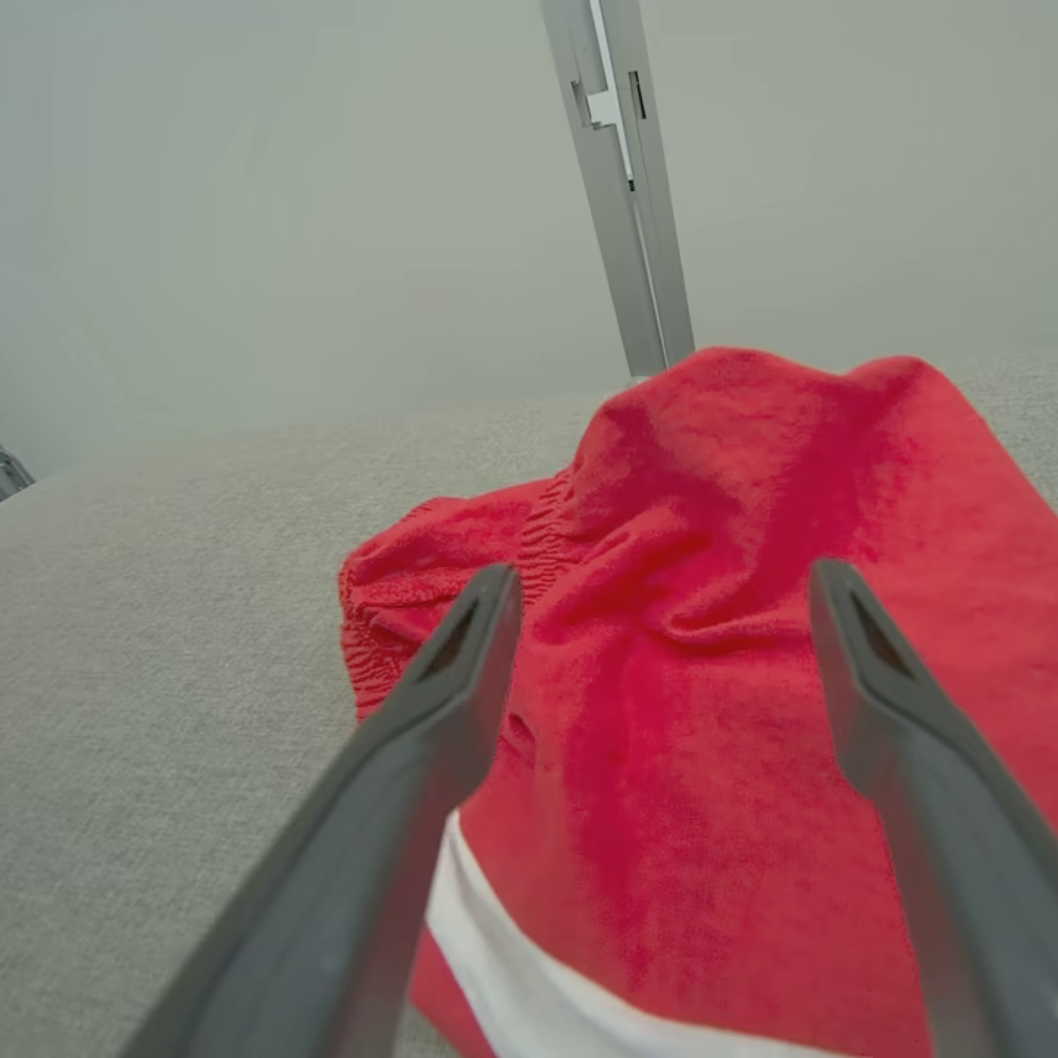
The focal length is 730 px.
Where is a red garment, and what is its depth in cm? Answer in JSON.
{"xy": [673, 835], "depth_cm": 13.6}
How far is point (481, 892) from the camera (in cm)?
14.6
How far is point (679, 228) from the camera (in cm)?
64.4
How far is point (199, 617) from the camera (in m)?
0.296
